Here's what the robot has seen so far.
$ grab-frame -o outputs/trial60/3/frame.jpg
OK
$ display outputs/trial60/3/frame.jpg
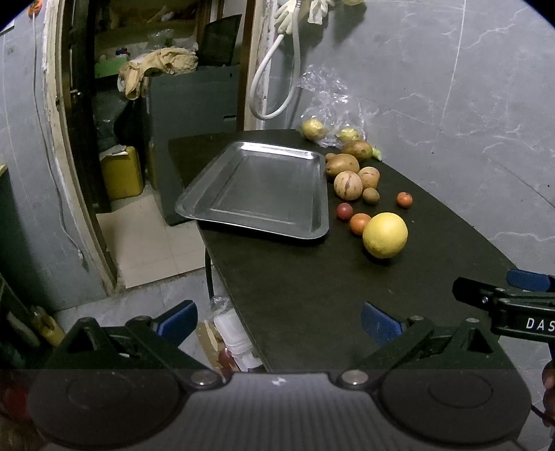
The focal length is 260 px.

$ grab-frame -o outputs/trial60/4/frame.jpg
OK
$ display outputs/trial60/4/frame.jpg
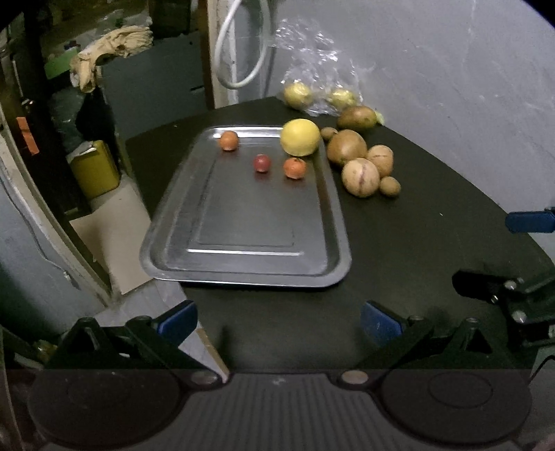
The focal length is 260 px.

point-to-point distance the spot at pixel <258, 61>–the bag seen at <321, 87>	31.9 centimetres
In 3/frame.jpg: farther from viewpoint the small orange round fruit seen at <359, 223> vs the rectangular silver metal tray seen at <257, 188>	The rectangular silver metal tray
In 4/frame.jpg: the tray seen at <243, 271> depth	24.2 centimetres
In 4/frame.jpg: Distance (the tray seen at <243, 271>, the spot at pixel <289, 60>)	66.0 centimetres
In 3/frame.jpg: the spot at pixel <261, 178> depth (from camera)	43.9 centimetres
